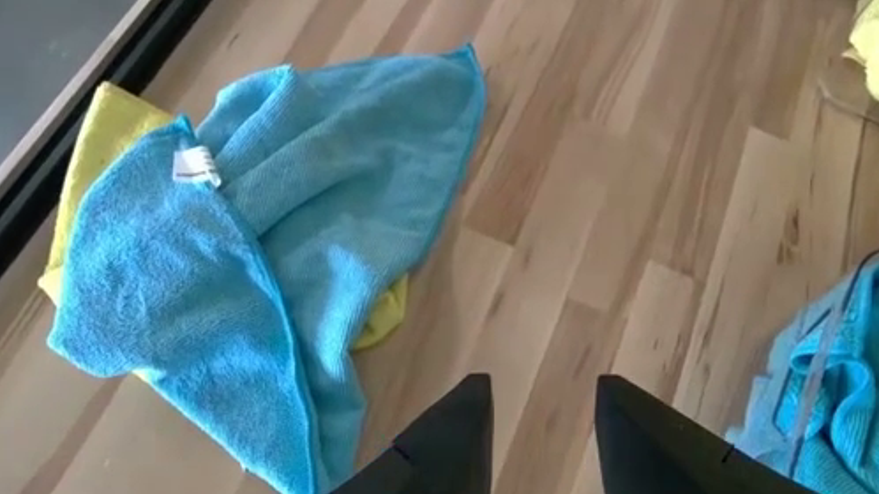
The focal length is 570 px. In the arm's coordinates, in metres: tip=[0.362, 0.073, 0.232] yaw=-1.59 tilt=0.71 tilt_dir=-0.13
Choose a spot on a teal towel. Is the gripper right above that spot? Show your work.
Teal towel: pixel (225, 281)
Going straight down, the gripper lands at: (477, 481)
Error right in the picture: about -0.143 m
Error up in the picture: about 0.099 m
Picture right, in the arm's axes = (cos(yaw), sin(yaw)) = (cos(-1.59), sin(-1.59)) = (-0.019, -1.000)
Picture up, in the arm's axes = (-sin(yaw), cos(yaw)) = (1.000, -0.019)
Move = error right * picture right + error up * picture up = -0.143 * (-0.019, -1.000) + 0.099 * (1.000, -0.019) = (0.102, 0.141) m
Target = tip + move = (0.362, 0.073) + (0.102, 0.141) = (0.464, 0.214) m
Distance to move = sqrt(0.102^2 + 0.141^2) = 0.174 m
Lined up (within 0.02 m)? 0.174 >= 0.02, so no
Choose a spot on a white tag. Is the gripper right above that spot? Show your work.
White tag: pixel (195, 166)
Going straight down, the gripper lands at: (477, 481)
Error right in the picture: about -0.164 m
Error up in the picture: about 0.162 m
Picture right, in the arm's axes = (cos(yaw), sin(yaw)) = (cos(-1.59), sin(-1.59)) = (-0.019, -1.000)
Picture up, in the arm's axes = (-sin(yaw), cos(yaw)) = (1.000, -0.019)
Move = error right * picture right + error up * picture up = -0.164 * (-0.019, -1.000) + 0.162 * (1.000, -0.019) = (0.165, 0.161) m
Target = tip + move = (0.362, 0.073) + (0.165, 0.161) = (0.527, 0.234) m
Distance to move = sqrt(0.165^2 + 0.161^2) = 0.231 m
Lined up (within 0.02 m)? 0.231 >= 0.02, so no
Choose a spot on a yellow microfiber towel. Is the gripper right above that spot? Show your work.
Yellow microfiber towel: pixel (124, 115)
Going straight down, the gripper lands at: (477, 481)
Error right in the picture: about -0.222 m
Error up in the picture: about 0.208 m
Picture right, in the arm's axes = (cos(yaw), sin(yaw)) = (cos(-1.59), sin(-1.59)) = (-0.019, -1.000)
Picture up, in the arm's axes = (-sin(yaw), cos(yaw)) = (1.000, -0.019)
Move = error right * picture right + error up * picture up = -0.222 * (-0.019, -1.000) + 0.208 * (1.000, -0.019) = (0.212, 0.218) m
Target = tip + move = (0.362, 0.073) + (0.212, 0.218) = (0.574, 0.291) m
Distance to move = sqrt(0.212^2 + 0.218^2) = 0.304 m
Lined up (within 0.02 m)? 0.304 >= 0.02, so no
